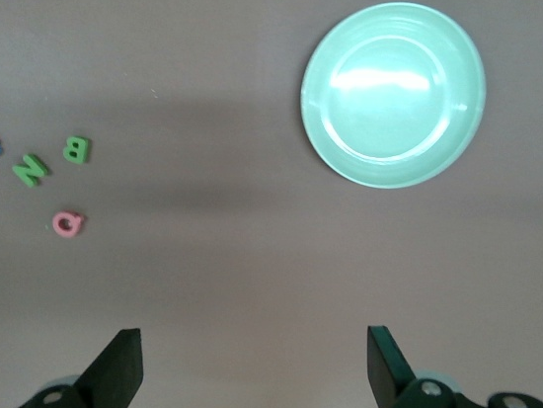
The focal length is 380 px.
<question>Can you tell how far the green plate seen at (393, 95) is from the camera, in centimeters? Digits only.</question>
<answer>42.7</answer>
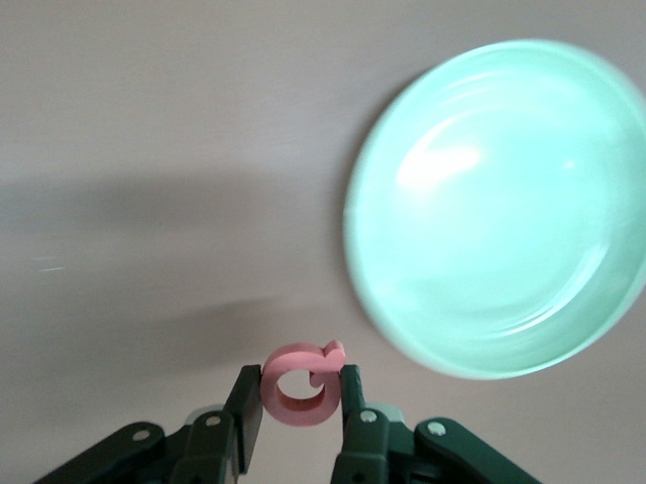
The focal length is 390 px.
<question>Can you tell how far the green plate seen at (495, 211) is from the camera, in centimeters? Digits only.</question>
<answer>24.5</answer>
